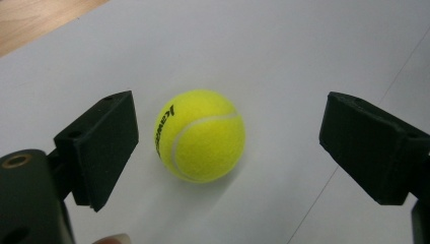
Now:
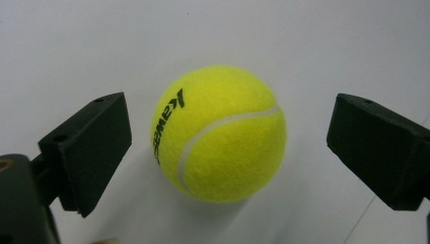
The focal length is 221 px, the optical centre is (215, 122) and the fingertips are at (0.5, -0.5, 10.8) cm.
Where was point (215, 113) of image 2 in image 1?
[193, 117]
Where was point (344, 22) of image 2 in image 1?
[298, 54]
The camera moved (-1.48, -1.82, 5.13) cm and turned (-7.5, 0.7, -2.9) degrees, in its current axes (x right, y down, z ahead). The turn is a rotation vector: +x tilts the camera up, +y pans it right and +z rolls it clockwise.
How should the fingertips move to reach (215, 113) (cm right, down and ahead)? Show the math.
In image 1: (193, 117)
Lens distortion: small
Without the rotation = (193, 117) rotated by (7.5, -0.7, 2.9) degrees = (191, 87)
Disparity in y = 87 - 113 = -26 px
Pixels from centre = 87 - 122 = -35 px
Depth = (focal length * move down - pixels from centre * move ahead) / disparity = (221 * (-1.82) - (-35) * 5.13) / (-26) = (-402.22 - (-179.55)) / (-26) = -222.67 / (-26) = 8.6 cm
Right of the camera = (x - centre x) * depth / focal length = (215 - 215) * 8.6 / 221 = 0.0 cm
Down from the camera = (y - centre y) * depth / focal length = (113 - 122) * 8.6 / 221 = -0.4 cm
From the fingertips = (right, down, depth) - fingertips = (0.0, -0.4, 8.6) - (0.5, -0.5, 10.8) = (-0.5, 0.1, -2.2) cm
Would closing now pinch that exact spot? yes
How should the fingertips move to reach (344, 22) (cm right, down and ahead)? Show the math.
In image 1: (298, 54)
Lens distortion: small
Without the rotation = (298, 54) rotated by (7.5, -0.7, 2.9) degrees = (303, 26)
Disparity in x = 303 - 344 = -41 px
Pixels from centre = 303 - 215 = 88 px
Depth = (focal length * move right - pixels from centre * move ahead) / disparity = (221 * (-1.48) - 88 * 5.13) / (-41) = (-327.08 - 451.44) / (-41) = -778.52 / (-41) = 19.0 cm
Right of the camera = (x - centre x) * depth / focal length = (344 - 215) * 19.0 / 221 = 11.1 cm
Down from the camera = (y - centre y) * depth / focal length = (22 - 122) * 19.0 / 221 = -8.6 cm
From the fingertips = (right, down, depth) - fingertips = (11.1, -8.6, 19.0) - (0.5, -0.5, 10.8) = (10.6, -8.1, 8.2) cm
Would closing now pinch that exact spot? no
